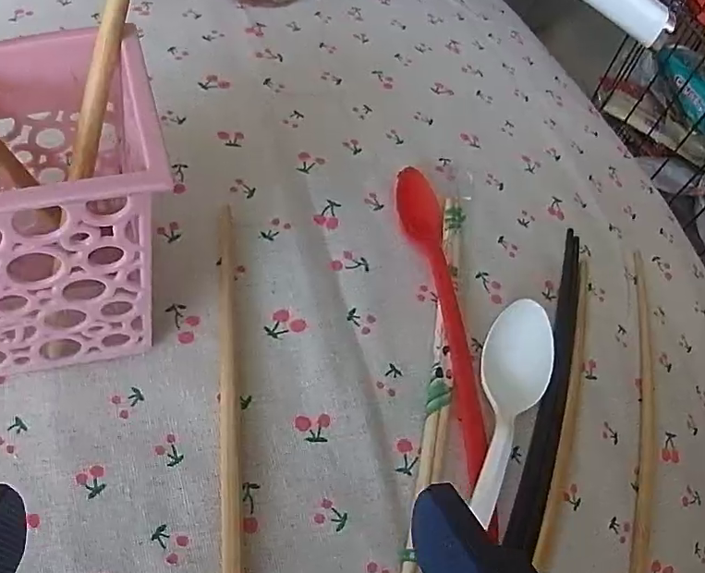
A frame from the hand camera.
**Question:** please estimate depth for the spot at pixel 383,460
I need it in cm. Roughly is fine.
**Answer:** Approximately 21 cm.

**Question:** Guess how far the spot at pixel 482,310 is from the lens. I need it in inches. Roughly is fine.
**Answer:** Approximately 11 in.

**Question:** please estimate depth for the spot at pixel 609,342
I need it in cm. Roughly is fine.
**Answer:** Approximately 29 cm.

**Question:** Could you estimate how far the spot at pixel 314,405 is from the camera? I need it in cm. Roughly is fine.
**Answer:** Approximately 22 cm.

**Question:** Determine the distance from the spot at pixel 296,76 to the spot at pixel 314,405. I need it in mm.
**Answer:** Approximately 203 mm.

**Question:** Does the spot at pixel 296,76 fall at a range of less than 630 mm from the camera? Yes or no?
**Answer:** Yes.

